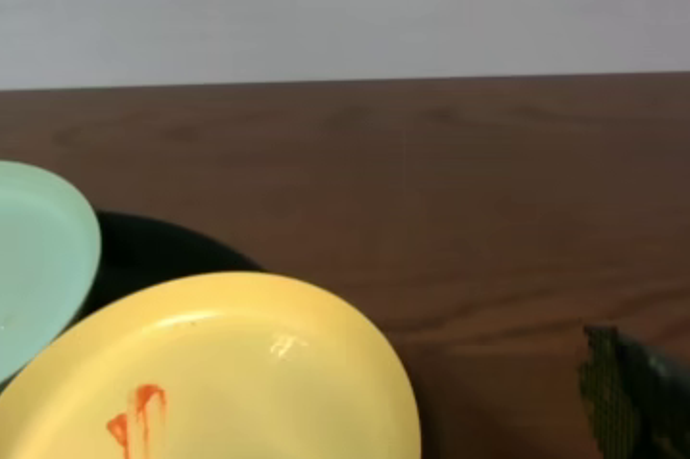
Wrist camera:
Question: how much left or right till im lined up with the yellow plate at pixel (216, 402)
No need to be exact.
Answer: Roughly 2cm to the left for the yellow plate at pixel (216, 402).

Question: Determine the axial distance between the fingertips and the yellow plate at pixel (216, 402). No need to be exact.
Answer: Looks like 13cm.

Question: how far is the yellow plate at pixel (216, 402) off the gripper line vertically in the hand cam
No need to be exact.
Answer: Go 14cm down.

